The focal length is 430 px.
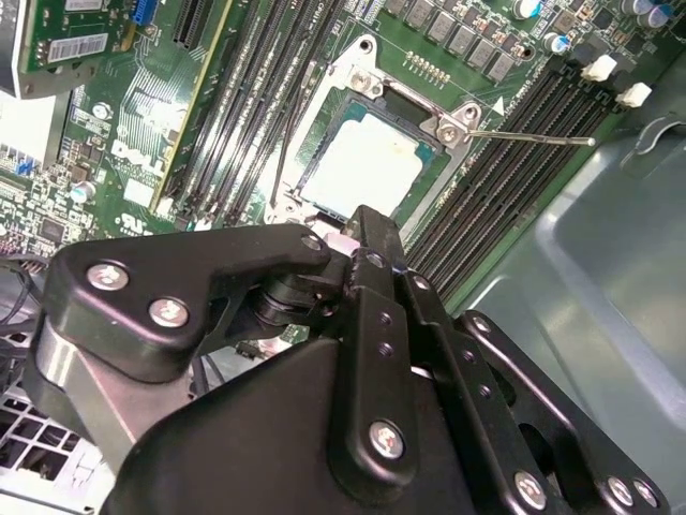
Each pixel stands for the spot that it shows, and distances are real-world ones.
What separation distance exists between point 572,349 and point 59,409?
6.73 inches

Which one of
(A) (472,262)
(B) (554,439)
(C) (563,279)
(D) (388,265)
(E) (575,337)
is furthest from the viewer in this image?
(A) (472,262)

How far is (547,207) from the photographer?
21.9 centimetres

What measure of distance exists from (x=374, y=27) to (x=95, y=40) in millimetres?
107

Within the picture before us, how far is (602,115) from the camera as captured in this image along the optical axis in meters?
0.191

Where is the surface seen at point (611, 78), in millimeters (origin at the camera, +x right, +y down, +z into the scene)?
(111, -72, 172)

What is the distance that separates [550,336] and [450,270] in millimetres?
67

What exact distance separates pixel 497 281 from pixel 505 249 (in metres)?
0.018

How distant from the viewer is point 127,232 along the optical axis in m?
0.230

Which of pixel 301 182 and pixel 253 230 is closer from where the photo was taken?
pixel 253 230

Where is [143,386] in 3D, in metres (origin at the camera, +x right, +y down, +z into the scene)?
(-0.031, 0.021, 0.066)

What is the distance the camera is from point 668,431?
0.409ft

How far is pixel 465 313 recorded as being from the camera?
122mm

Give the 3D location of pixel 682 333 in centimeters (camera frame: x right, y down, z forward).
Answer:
(11.0, 2.5, 13.6)

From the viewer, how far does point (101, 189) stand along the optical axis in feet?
0.714

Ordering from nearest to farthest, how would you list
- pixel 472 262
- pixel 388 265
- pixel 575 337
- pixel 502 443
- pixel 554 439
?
1. pixel 502 443
2. pixel 554 439
3. pixel 388 265
4. pixel 575 337
5. pixel 472 262

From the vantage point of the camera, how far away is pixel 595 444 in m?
0.091

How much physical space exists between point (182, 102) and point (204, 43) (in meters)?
0.028

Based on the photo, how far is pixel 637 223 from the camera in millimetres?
170

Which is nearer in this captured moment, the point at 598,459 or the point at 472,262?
the point at 598,459

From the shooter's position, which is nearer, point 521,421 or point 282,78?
point 521,421

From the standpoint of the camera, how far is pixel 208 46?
0.598ft

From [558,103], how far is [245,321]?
16.9 cm
